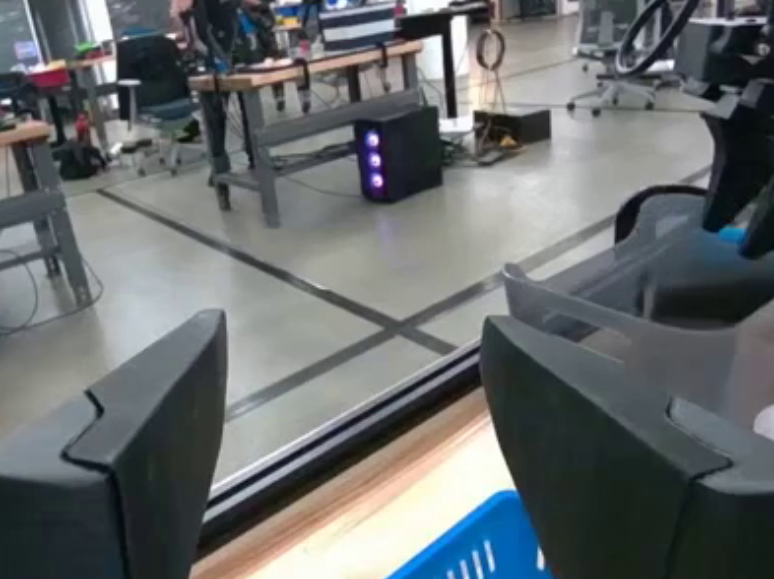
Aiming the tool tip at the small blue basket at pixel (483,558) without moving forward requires 2.4 inches right and 5.5 inches down.
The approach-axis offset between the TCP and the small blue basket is 3.5 inches.
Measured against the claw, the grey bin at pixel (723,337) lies right.
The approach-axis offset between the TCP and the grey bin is 6.6 inches.
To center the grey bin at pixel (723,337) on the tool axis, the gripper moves 7.5 inches right and 3.5 inches down.
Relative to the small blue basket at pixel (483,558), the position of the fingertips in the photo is higher.
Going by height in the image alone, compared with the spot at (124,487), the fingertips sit higher.
